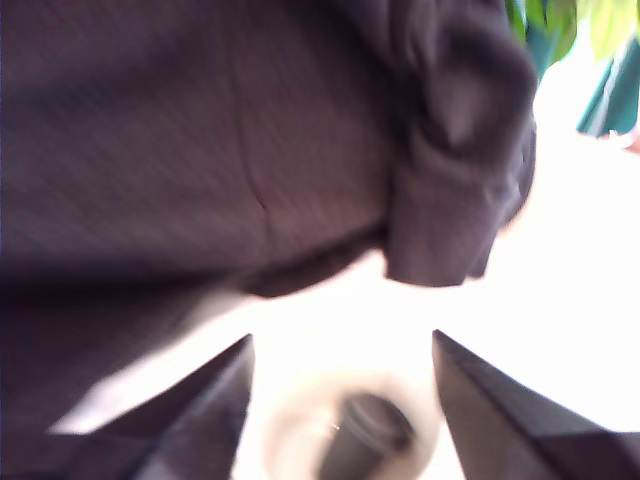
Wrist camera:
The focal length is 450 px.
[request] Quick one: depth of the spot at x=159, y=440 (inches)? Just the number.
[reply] 3.1
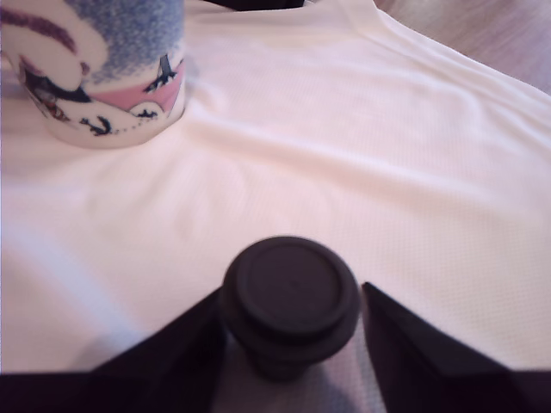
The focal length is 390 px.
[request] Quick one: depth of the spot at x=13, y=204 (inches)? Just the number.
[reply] 5.6
